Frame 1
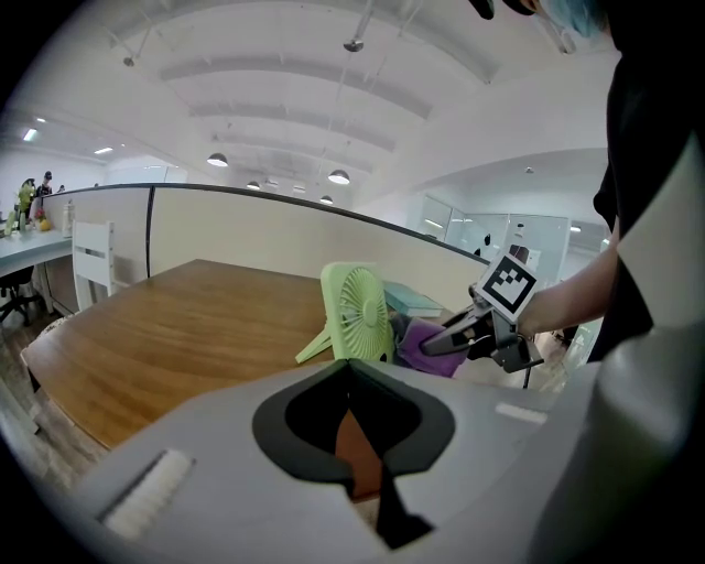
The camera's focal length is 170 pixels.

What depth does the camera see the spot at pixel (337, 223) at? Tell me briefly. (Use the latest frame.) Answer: 23.6 in, roughly.
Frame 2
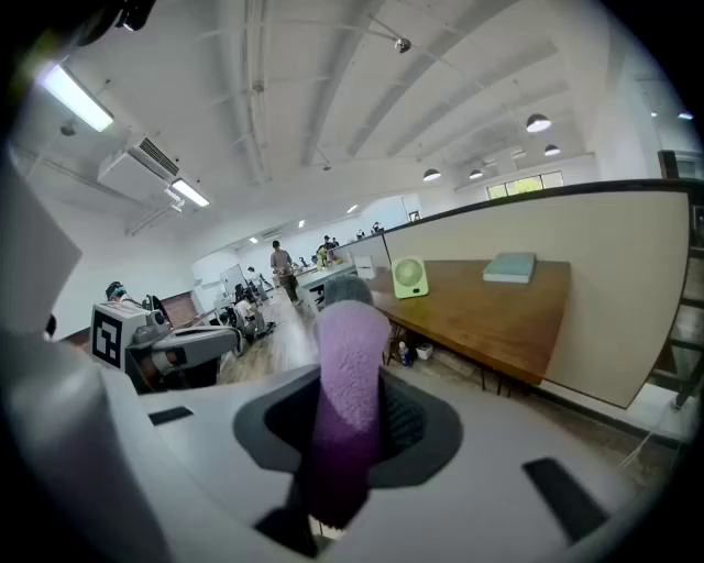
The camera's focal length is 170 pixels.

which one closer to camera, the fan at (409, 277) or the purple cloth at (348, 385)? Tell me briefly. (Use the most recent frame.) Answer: Looks like the purple cloth.
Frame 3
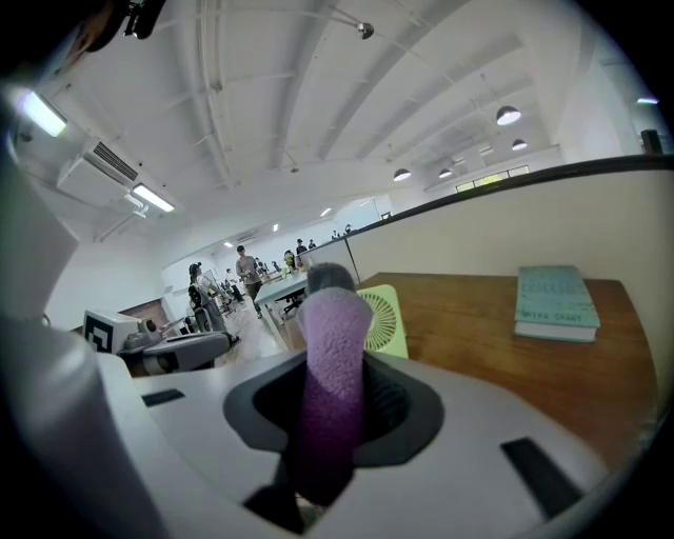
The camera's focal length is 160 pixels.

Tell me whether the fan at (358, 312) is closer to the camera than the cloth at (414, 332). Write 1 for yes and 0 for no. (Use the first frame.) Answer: 1
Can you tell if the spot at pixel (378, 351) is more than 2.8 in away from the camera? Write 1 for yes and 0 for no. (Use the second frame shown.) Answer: 1
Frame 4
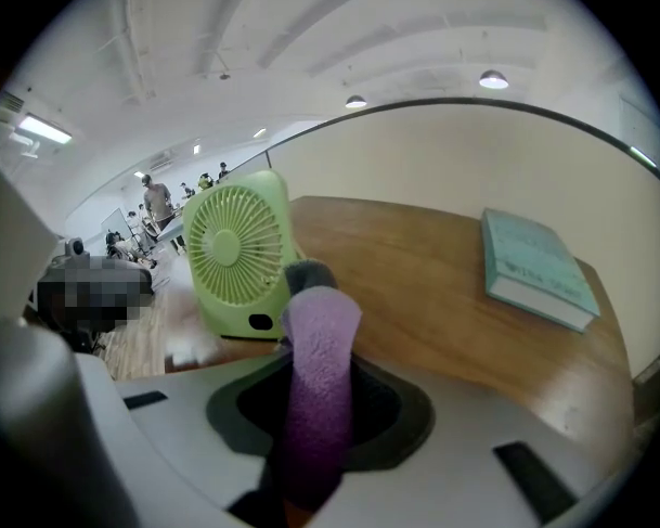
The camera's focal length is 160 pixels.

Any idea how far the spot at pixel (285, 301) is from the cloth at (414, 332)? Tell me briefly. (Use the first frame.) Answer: Around 11.6 in.
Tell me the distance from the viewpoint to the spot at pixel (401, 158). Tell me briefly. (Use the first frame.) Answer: The spot at pixel (401, 158) sits about 129.9 in away.
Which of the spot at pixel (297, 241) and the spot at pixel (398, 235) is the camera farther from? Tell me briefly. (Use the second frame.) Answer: the spot at pixel (297, 241)
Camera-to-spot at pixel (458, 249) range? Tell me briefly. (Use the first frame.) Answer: The depth is 31.1 in.
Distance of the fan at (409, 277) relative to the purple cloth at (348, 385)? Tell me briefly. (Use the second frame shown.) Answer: approx 23.9 in
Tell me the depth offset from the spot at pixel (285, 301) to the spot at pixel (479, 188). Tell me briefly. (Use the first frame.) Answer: 92.9 in.
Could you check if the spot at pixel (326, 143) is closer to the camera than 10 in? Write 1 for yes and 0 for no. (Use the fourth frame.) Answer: 0
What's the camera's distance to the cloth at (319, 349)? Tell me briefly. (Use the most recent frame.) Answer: Depth: 3.2 in.
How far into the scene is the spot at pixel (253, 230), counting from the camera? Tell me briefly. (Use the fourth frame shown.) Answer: 5.3 in.
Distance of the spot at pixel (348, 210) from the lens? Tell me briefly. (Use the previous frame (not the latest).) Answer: Somewhere near 203.2 in.
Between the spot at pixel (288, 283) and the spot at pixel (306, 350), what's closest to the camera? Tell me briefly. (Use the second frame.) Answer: It looks like the spot at pixel (306, 350) is nearer.
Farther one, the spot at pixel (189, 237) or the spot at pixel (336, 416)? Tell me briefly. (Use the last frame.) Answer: The farther one is the spot at pixel (189, 237).
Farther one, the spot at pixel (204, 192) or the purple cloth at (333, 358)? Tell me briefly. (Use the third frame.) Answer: The spot at pixel (204, 192), I'd say.
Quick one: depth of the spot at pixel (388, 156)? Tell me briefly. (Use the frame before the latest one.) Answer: 176.7 in from the camera.
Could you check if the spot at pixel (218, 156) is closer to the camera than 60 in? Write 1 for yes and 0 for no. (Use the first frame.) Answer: 0
